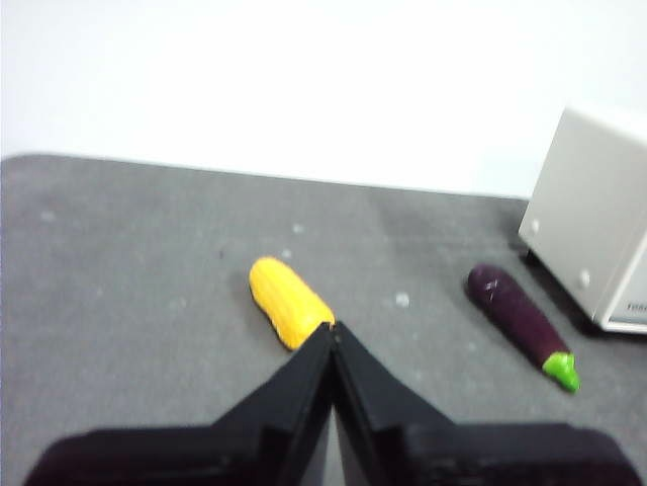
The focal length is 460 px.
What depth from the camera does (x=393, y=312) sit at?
0.47 metres

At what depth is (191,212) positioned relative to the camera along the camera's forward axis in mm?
610

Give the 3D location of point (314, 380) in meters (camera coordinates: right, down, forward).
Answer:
(-0.003, 0.028, 0.095)

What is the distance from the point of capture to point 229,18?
0.66 meters

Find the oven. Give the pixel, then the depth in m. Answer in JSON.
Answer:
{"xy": [596, 244], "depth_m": 0.468}

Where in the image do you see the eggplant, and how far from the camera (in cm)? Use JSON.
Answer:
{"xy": [518, 322], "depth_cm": 44.8}

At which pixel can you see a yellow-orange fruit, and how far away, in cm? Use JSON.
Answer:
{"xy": [288, 300], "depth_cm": 40.6}

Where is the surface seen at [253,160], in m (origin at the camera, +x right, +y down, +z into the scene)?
(-0.129, -0.138, 0.759)

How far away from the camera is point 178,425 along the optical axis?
1.052ft

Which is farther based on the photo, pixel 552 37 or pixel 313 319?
pixel 552 37

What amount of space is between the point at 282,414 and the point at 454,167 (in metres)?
0.77

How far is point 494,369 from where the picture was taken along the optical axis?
0.42 meters

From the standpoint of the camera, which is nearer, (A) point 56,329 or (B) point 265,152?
(A) point 56,329

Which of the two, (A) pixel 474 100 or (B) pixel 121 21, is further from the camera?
(A) pixel 474 100

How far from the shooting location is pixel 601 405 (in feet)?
1.30

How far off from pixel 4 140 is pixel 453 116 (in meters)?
0.70

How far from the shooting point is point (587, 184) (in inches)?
19.36

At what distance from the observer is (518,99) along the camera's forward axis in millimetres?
755

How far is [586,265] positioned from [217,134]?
1.802 ft

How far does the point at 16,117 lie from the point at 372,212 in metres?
0.55
